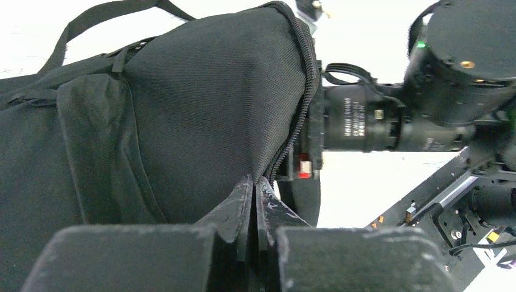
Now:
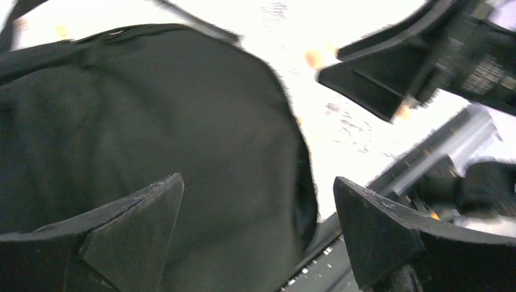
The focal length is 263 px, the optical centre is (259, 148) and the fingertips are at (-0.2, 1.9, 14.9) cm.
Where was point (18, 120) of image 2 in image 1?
[60, 114]
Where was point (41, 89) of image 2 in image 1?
[79, 91]
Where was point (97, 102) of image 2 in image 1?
[124, 102]
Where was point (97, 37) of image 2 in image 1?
[124, 48]
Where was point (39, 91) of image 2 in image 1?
[77, 93]
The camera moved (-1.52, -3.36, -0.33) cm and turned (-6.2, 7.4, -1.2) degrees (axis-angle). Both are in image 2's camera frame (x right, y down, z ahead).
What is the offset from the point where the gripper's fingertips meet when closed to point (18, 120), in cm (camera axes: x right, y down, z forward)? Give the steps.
Match in image 1: (60, 114)
Lens distortion: small
Corrected for the turn = (60, 114) rotated by (6.2, -7.4, 1.2) degrees = (-4, 73)
Shift in y = 73 - 120 = -47 px
Pixels from centre = 73 - 148 = -75 px
Depth = (focal length * move down - pixels from centre * move ahead) / shift = (263 * (-3.36) - (-75) * (-0.33)) / (-47) = (-883.68 - 24.75) / (-47) = -908.43 / (-47) = 19.3 cm
Right of the camera ~ -18.0 cm
Down from the camera ~ -2.1 cm
Offset = (right, down, depth) - fingertips = (-18.0, -2.1, 19.3) - (-0.2, 1.9, 14.9) = (-17.8, -4.0, 4.4) cm
Would the fingertips close on that exact spot? no
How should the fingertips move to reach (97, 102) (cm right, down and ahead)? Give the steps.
Match in image 1: (124, 102)
Lens distortion: small
Corrected for the turn = (124, 102) rotated by (6.2, -7.4, 1.2) degrees = (75, 63)
Shift in y = 63 - 102 = -39 px
Pixels from centre = 63 - 148 = -85 px
Depth = (focal length * move down - pixels from centre * move ahead) / shift = (263 * (-3.36) - (-85) * (-0.33)) / (-39) = (-883.68 - 28.05) / (-39) = -911.73 / (-39) = 23.4 cm
Right of the camera ~ -14.6 cm
Down from the camera ~ -4.2 cm
Offset = (right, down, depth) - fingertips = (-14.6, -4.2, 23.4) - (-0.2, 1.9, 14.9) = (-14.4, -6.1, 8.5) cm
Would the fingertips close on that exact spot? no
